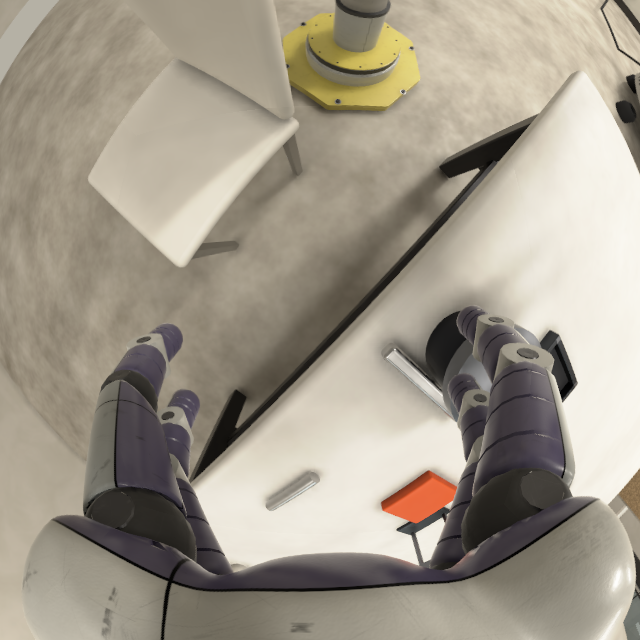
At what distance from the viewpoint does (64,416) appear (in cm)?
132.3

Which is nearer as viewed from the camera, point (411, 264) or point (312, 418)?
point (411, 264)

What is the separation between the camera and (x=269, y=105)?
1.367 ft

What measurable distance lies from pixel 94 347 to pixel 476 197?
5.651ft

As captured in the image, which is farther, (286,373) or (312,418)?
(286,373)

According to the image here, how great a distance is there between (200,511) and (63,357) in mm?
1901

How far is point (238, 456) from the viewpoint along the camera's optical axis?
399 millimetres

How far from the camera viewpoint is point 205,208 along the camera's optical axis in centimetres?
53.1

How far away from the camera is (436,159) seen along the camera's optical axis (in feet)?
2.997

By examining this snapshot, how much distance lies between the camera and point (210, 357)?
3.814ft

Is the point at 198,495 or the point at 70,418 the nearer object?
the point at 198,495

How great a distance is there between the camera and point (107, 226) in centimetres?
96.4

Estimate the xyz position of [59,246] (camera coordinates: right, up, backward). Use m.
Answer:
(-1.434, 0.405, -0.971)

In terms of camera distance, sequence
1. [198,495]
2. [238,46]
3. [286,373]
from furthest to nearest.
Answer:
[286,373] → [198,495] → [238,46]

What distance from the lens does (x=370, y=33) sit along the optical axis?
52.8 cm

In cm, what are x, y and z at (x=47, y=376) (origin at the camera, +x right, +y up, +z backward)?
(-194.9, -40.4, -122.0)

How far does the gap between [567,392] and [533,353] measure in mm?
466

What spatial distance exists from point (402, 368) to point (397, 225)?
32.58 inches

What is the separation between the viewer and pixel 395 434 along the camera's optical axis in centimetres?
38.6

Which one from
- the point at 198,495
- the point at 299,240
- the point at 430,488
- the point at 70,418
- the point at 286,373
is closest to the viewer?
the point at 430,488

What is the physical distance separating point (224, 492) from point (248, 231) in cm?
89.3

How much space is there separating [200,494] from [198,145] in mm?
750

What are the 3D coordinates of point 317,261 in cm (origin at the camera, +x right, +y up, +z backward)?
(-1.0, 22.7, -104.3)
